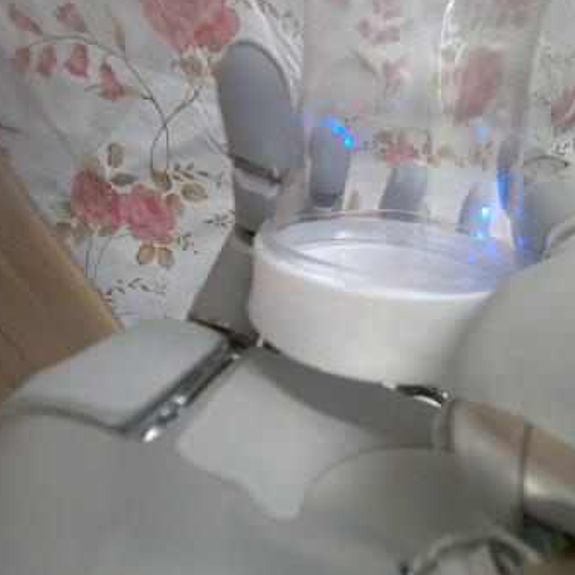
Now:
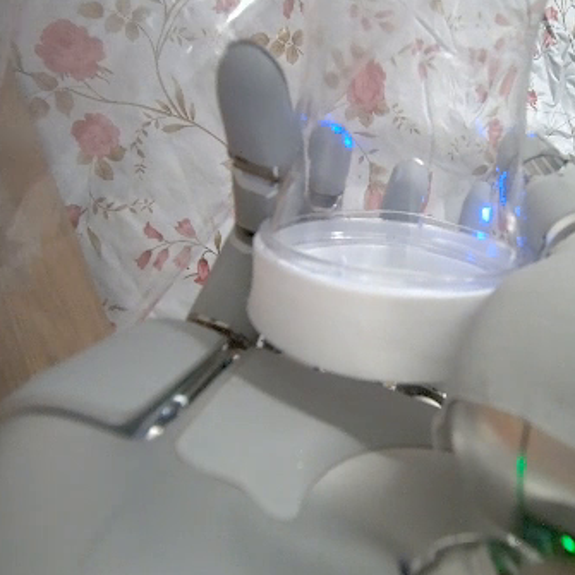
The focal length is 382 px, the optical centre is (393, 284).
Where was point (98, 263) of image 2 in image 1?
out of view
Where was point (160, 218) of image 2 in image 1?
[28, 3]
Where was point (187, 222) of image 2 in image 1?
[71, 11]
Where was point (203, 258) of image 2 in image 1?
[105, 66]
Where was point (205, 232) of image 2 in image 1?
[99, 28]
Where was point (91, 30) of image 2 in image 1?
out of view
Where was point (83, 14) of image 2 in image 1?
out of view
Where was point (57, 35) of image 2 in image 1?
out of view
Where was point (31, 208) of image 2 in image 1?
out of view
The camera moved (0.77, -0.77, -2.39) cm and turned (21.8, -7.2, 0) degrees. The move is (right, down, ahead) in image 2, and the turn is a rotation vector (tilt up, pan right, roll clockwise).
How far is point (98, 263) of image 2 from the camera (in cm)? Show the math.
Same point in image 1: out of view, so can't triangulate
Estimated depth: about 44.7 cm
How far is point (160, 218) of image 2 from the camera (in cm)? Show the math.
Same point in image 1: (28, 3)
Lens distortion: small, but non-square pixels can throw off triangulation
Estimated depth: about 45.4 cm
